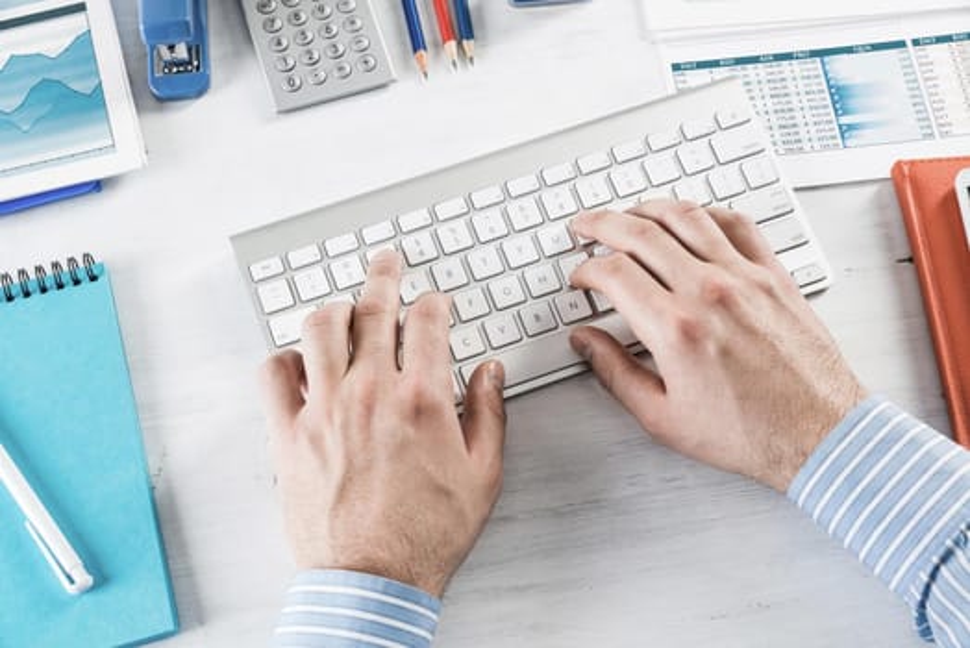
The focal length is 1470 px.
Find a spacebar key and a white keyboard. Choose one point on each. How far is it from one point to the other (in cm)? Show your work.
Spacebar key: pixel (550, 352), depth ≈ 75.3 cm
White keyboard: pixel (528, 230), depth ≈ 76.5 cm
Offset across the image ≈ 6.4 cm
Depth offset = 76.5 - 75.3 = 1.2 cm
Distance = √(offset across the image² + depth offset²) = √(6.4² + 1.2²) = 6.5 cm
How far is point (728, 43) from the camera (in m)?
0.83
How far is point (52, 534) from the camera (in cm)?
72.4
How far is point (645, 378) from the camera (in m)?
0.74
